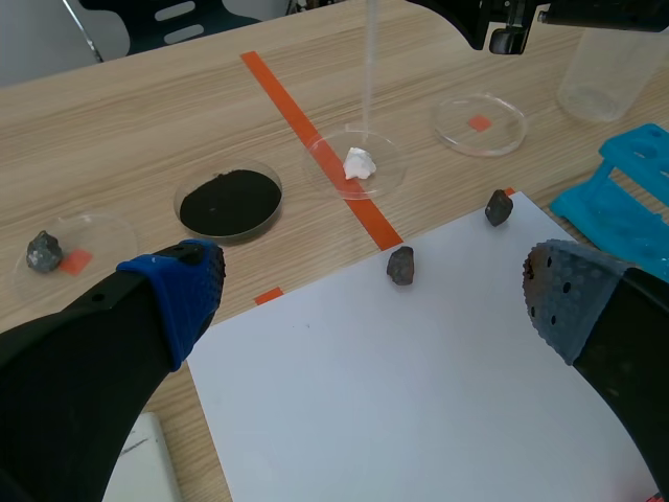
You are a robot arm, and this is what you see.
At which pixel can you see a white mineral, and how far away, in millimeters?
Answer:
[361, 163], 356 mm
Given point [362, 483] and point [582, 98], return the one closer to the camera. Tell me briefly.
Answer:
That's point [362, 483].
